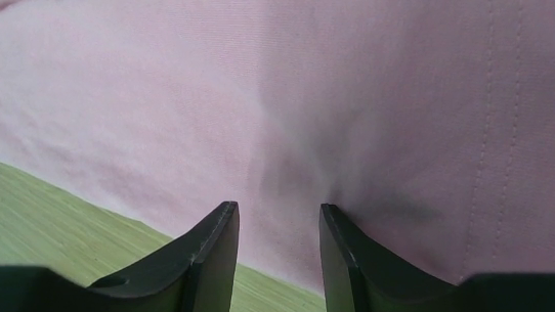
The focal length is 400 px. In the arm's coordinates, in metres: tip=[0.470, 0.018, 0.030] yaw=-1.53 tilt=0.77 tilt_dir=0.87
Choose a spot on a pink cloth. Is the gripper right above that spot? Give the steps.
Pink cloth: pixel (399, 71)
Where the gripper would land: (299, 196)
Error right in the image ≈ 0.036 m
Error up in the image ≈ 0.054 m
Image right, in the arm's axes = (cos(yaw), sin(yaw)) = (cos(-1.53), sin(-1.53)) = (0.041, -0.999)
Image up, in the arm's axes = (-sin(yaw), cos(yaw)) = (0.999, 0.041)
Move = error right * image right + error up * image up = 0.036 * (0.041, -0.999) + 0.054 * (0.999, 0.041) = (0.055, -0.034) m
Target = tip + move = (0.470, 0.018) + (0.055, -0.034) = (0.525, -0.016) m
Length of the move = sqrt(0.055^2 + (-0.034)^2) = 0.065 m
Lined up (within 0.02 m)? 0.065 >= 0.02, so no
